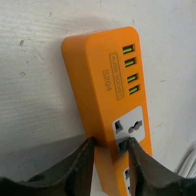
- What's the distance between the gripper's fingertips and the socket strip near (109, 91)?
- Approx. 1.8 inches
